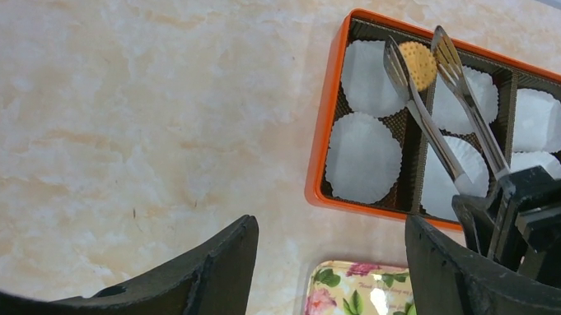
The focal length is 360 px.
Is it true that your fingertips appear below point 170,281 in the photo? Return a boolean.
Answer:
false
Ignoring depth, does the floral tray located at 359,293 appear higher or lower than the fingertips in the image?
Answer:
lower
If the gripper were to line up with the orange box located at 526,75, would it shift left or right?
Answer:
right
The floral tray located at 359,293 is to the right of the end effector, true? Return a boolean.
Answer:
true
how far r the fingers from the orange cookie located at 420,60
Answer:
248 mm
